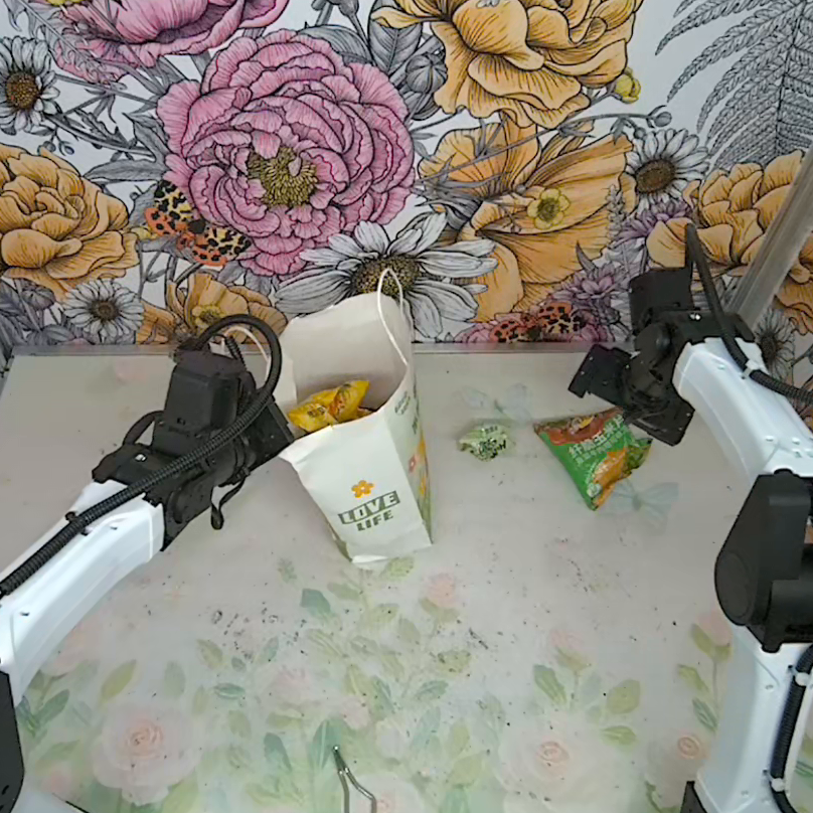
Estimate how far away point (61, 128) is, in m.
0.987
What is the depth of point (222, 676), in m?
0.896
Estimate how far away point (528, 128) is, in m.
0.990
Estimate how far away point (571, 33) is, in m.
0.904
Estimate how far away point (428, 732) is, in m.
0.858
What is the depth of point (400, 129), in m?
0.989
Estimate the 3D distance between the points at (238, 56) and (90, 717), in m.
0.793
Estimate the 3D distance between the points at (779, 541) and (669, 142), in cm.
65.1
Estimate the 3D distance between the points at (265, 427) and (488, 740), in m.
0.434
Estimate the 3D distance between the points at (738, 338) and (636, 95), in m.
0.420
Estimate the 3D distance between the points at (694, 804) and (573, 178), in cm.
76.2
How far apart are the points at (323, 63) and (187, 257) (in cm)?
35.1
